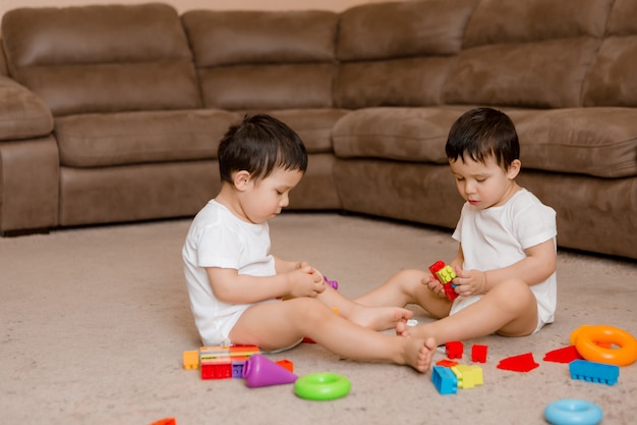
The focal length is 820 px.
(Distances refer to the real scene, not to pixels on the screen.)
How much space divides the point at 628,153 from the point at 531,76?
1072 mm

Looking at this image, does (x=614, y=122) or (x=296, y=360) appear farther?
(x=614, y=122)

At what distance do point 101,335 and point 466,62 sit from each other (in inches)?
102

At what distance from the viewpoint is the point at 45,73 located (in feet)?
13.7

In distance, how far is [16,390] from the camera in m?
1.67

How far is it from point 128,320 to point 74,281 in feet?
1.89

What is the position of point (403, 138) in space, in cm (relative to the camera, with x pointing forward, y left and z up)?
(347, -36, 31)

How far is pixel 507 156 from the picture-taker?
1951mm

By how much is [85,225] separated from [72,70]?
890 millimetres

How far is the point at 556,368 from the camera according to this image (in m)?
1.74

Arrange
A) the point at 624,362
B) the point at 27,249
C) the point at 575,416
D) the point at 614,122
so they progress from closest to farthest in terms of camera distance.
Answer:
the point at 575,416, the point at 624,362, the point at 614,122, the point at 27,249

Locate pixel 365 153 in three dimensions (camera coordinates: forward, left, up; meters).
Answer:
(3.73, -0.22, 0.27)

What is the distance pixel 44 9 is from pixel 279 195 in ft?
9.82

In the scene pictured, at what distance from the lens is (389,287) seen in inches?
85.0

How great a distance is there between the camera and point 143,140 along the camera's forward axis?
3752 mm

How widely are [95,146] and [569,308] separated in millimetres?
2262

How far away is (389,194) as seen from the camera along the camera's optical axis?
366 centimetres

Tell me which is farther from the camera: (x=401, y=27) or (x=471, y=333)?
(x=401, y=27)

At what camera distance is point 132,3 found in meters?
4.68

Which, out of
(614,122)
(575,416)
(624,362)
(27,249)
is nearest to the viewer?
(575,416)

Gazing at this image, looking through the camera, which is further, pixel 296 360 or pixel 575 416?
pixel 296 360

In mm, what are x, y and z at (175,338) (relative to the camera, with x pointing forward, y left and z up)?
(2012, 351, -310)

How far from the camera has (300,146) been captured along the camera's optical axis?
6.07 ft
